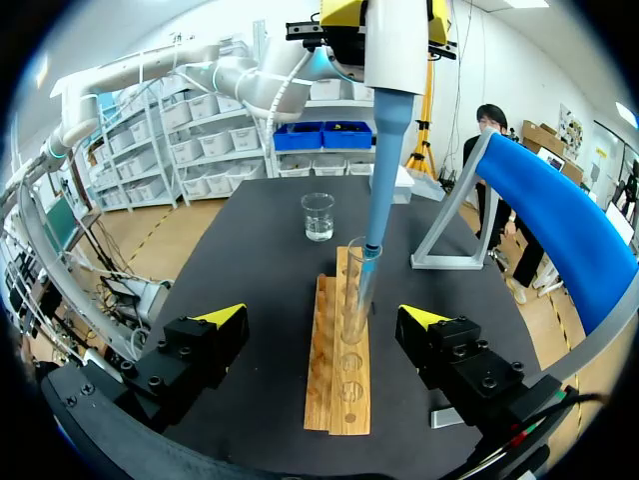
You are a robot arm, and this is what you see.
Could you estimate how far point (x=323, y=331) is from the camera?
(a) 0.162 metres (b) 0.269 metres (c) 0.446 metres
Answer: (b)
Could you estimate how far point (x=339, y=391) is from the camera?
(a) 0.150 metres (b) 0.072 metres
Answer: (a)
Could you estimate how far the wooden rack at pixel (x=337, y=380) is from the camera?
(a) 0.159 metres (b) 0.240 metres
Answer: (a)
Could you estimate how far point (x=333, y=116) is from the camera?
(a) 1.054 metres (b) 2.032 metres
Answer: (b)
